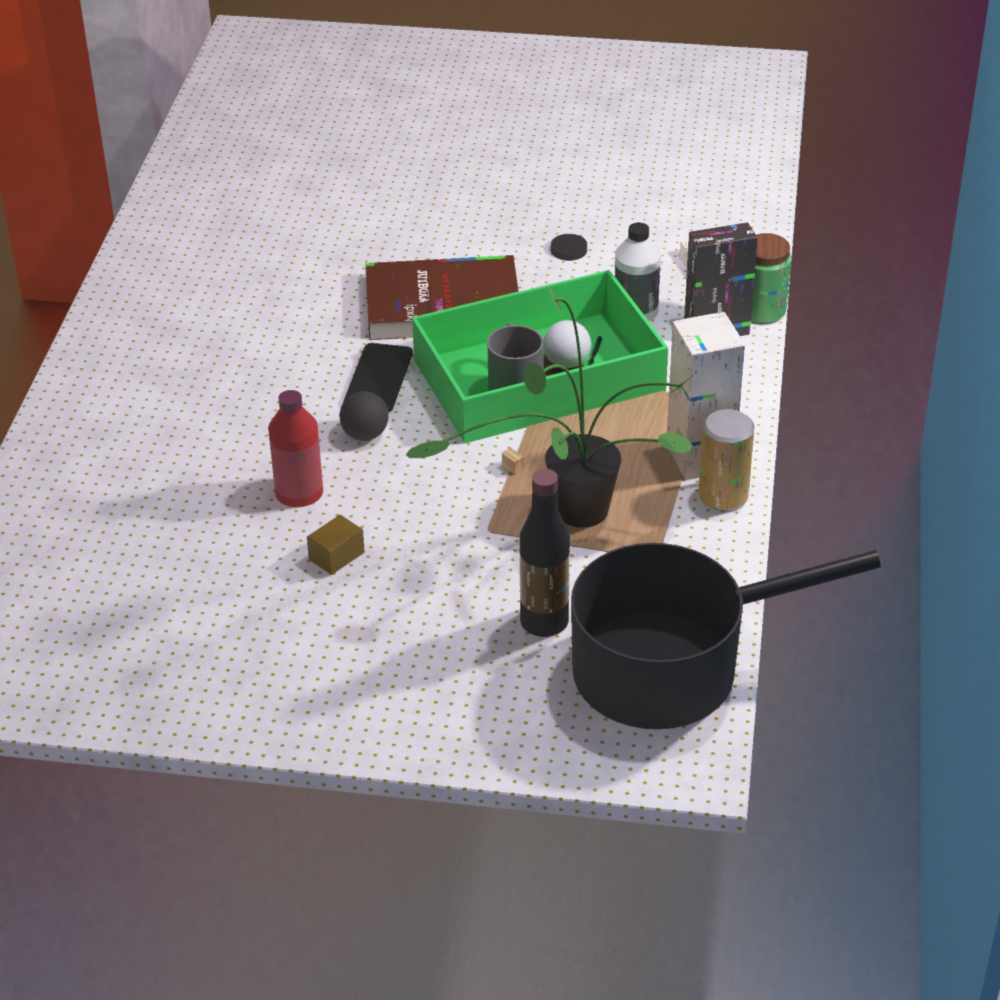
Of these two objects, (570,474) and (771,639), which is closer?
(570,474)

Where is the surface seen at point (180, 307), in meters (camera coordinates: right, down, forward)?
(-0.467, -0.282, 3.132)

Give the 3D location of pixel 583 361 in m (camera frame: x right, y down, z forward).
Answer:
(0.116, -0.193, 2.983)

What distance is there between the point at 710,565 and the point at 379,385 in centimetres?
64.3

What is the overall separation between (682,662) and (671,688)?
0.043 metres

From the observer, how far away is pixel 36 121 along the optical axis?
431.6 cm

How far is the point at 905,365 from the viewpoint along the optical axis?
4416mm

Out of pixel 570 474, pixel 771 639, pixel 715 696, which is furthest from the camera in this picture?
pixel 771 639

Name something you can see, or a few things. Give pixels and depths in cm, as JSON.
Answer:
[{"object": "phone", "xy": [381, 371], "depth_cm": 299.7}]

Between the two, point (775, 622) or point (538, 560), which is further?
point (775, 622)

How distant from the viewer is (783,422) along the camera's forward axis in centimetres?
428.1

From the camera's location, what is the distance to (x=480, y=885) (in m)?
3.414

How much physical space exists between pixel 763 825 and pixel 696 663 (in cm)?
114.4

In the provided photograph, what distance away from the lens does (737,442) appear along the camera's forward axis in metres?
2.701

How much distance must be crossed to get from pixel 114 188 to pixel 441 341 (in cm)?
148.4

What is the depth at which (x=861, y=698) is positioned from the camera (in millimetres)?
3710

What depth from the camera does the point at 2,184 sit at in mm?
4431

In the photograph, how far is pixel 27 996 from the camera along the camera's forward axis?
3.264 meters
